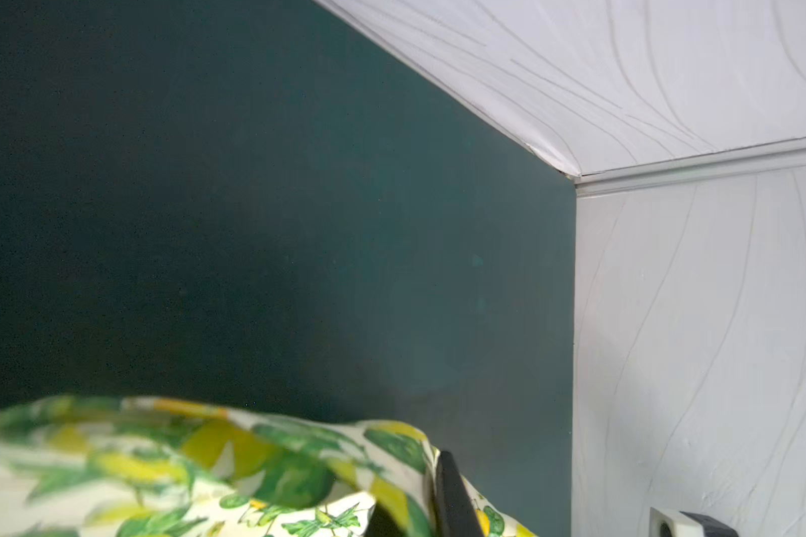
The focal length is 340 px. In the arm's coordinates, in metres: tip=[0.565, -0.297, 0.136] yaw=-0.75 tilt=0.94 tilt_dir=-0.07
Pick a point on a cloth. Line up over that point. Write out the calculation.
Cloth: at (217, 531)
Spot straight below the gripper: (247, 402)
Error right in the picture ≈ -0.014 m
Error up in the picture ≈ -0.053 m
Picture right, in the arm's axes = (cos(yaw), sin(yaw)) = (cos(-0.75), sin(-0.75)) = (0.732, -0.682)
Picture up, in the arm's axes = (-sin(yaw), cos(yaw)) = (0.682, 0.732)
Move = error right × picture right + error up × picture up = -0.014 × (0.732, -0.682) + (-0.053) × (0.682, 0.732) = (-0.046, -0.029) m
Target = tip + move = (0.565, -0.297) + (-0.046, -0.029) = (0.519, -0.326) m
Distance to move = √((-0.046)² + (-0.029)²) = 0.054 m
Lined up to begin with (within 0.02 m)? 0.054 ≥ 0.02, so no
